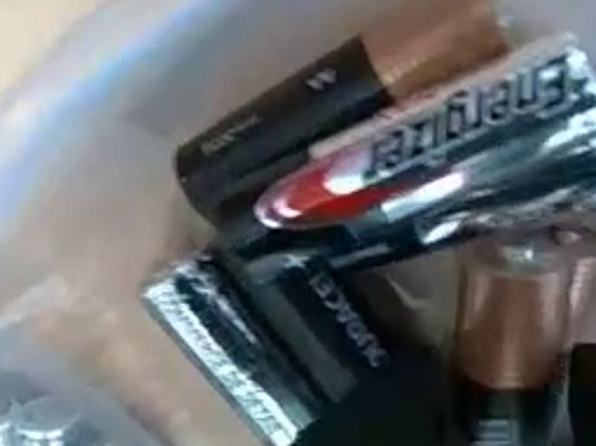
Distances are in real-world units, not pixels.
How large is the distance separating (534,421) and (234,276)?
0.047m

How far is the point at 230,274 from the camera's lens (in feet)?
0.366

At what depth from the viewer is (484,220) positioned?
9.7cm

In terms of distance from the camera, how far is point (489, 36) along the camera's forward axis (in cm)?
9.6

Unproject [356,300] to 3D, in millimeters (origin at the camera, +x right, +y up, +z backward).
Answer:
(9, -11, -110)

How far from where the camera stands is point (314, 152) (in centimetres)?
10.4

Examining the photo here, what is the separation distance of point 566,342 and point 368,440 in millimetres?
40

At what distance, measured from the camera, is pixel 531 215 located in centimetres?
9.7

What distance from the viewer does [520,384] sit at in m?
0.099

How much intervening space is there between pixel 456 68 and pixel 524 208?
2.0 centimetres

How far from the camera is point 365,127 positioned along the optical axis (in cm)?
9.9

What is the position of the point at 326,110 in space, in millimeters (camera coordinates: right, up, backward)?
(4, 15, -103)

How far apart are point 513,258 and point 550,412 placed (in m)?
0.023

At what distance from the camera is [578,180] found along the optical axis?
0.093m

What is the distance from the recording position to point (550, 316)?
97mm

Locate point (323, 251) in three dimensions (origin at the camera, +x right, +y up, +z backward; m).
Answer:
(0.004, -0.004, -0.104)
